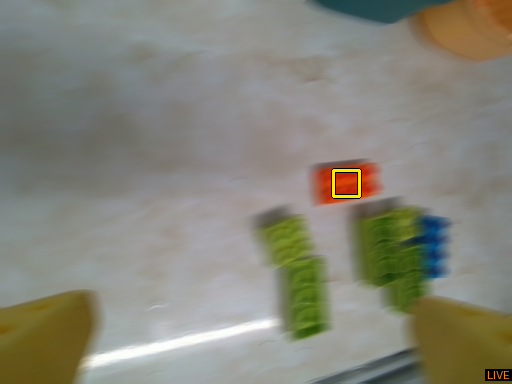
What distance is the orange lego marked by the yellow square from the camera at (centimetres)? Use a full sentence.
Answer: The z-distance from the camera to the orange lego marked by the yellow square is 28.5 cm.
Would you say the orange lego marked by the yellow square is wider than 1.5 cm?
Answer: yes
